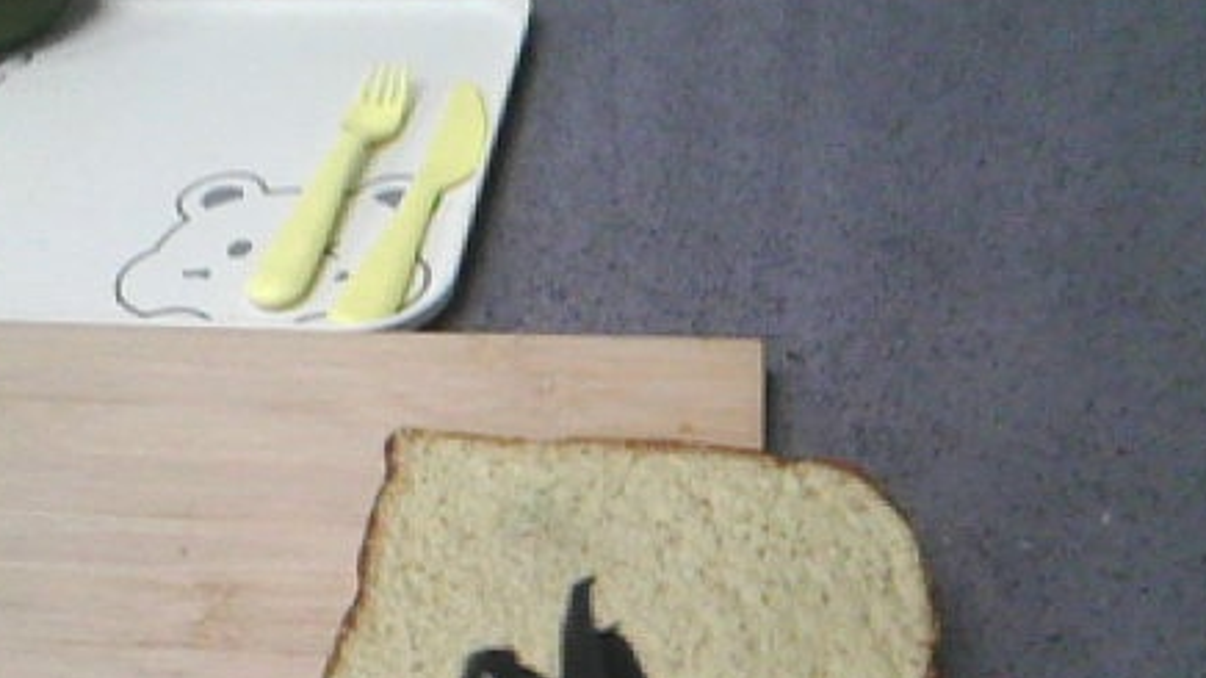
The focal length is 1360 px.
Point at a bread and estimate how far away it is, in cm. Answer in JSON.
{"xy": [762, 579], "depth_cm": 33.0}
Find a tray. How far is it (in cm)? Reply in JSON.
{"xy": [103, 172], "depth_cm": 55.4}
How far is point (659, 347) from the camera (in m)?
0.424
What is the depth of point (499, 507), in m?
0.355
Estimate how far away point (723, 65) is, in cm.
59.0
